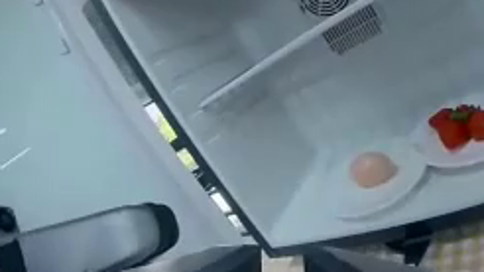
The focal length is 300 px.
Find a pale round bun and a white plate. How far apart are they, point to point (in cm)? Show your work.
Pale round bun: pixel (372, 170), depth ≈ 36.1 cm
White plate: pixel (351, 202), depth ≈ 36.9 cm
Gap in the image plane ≈ 5.0 cm
Depth gap = 36.9 - 36.1 = 0.8 cm
Distance = √(gap in the image plane² + depth gap²) = √(5.0² + 0.8²) = 5.1 cm
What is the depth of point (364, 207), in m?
0.340
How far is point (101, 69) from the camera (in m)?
1.531
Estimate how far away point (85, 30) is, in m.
1.536
